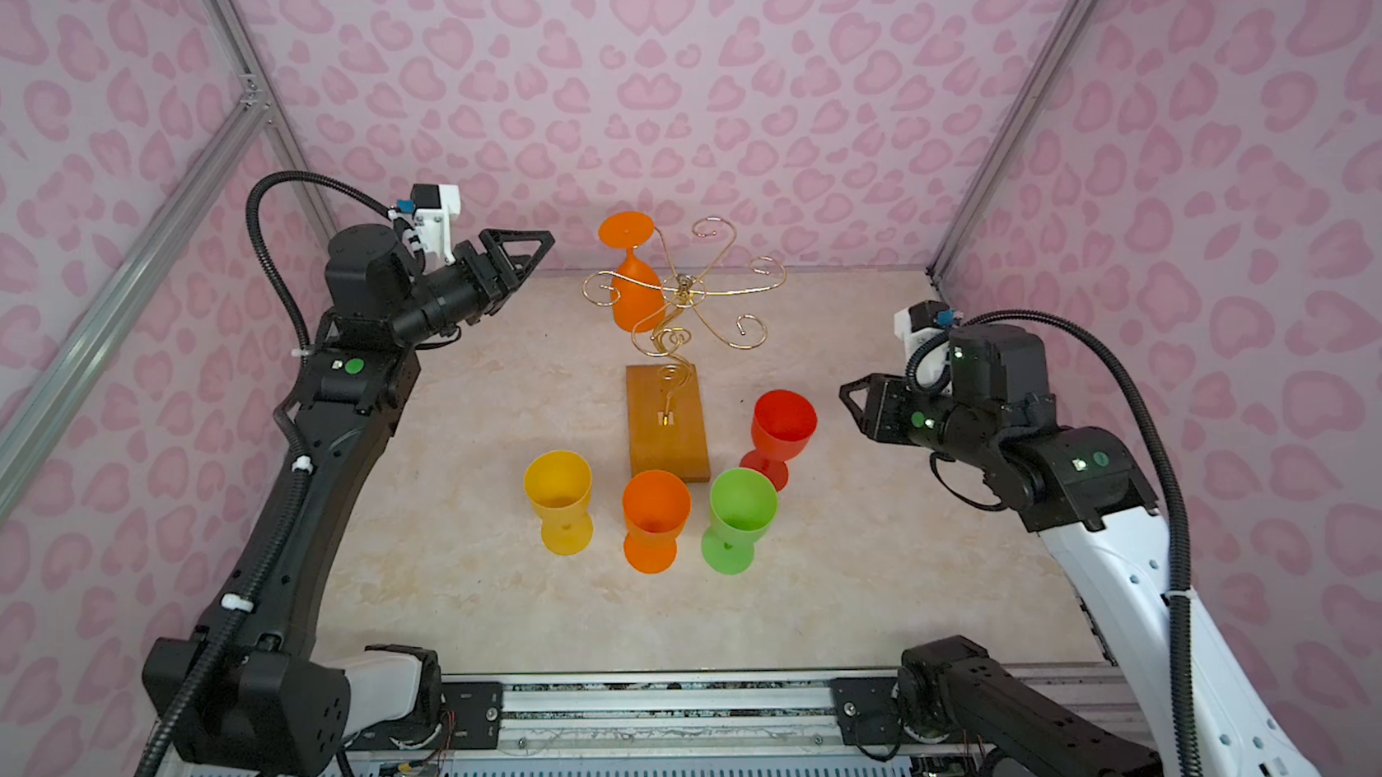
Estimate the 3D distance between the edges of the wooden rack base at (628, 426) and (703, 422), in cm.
12.2
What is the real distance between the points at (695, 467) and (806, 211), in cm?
53.6
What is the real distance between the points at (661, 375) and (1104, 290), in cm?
63.5
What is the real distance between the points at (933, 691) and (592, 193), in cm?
87.2
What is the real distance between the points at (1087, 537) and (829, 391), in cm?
30.2
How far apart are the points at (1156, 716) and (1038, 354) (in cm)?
24.6
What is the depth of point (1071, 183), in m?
0.930
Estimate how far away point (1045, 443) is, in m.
0.464
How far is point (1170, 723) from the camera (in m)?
0.370
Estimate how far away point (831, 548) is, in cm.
88.3
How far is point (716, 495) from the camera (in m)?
0.767
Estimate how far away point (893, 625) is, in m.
0.817
